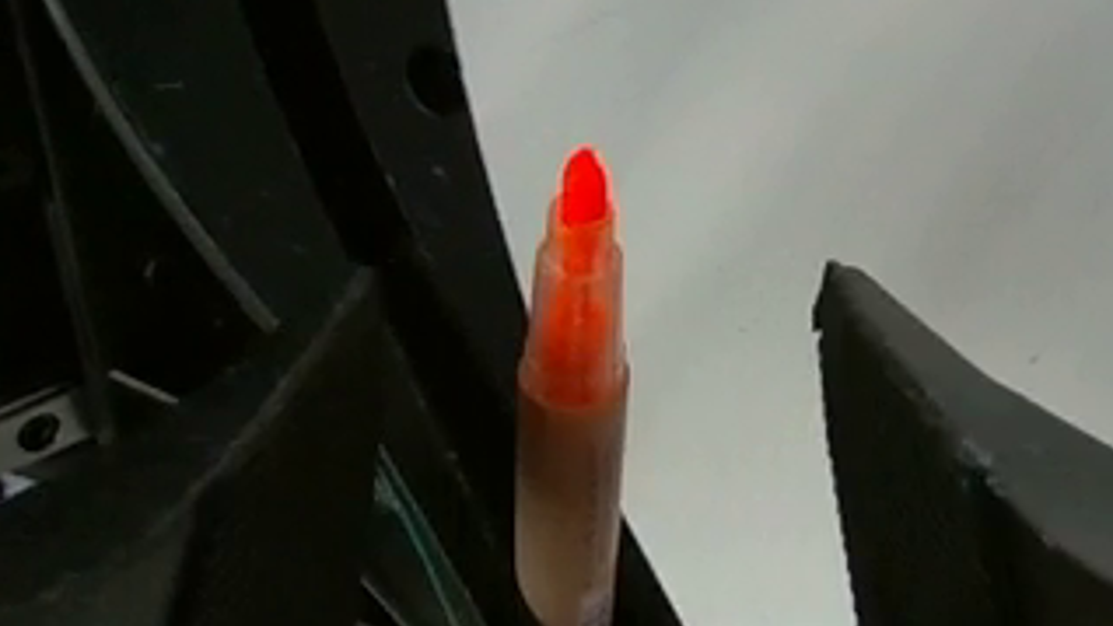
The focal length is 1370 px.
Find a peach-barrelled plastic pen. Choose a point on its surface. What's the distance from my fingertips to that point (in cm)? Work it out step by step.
Where the fingertips would meet: pixel (602, 303), depth ≈ 14.9 cm
Peach-barrelled plastic pen: pixel (575, 344), depth ≈ 12.3 cm
Forward = object depth - fingertip depth = 12.3 - 14.9 = -2.6 cm
Right of the fingertips ≈ -0.2 cm
Down from the fingertips ≈ 0.0 cm
Straight-line distance = sqrt(forward^2 + right^2 + down^2) = sqrt((-2.6)^2 + (-0.2)^2 + 0.0^2) = 2.6 cm
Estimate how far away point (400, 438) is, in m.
0.15
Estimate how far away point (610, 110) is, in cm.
49.2
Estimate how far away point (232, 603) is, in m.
0.09
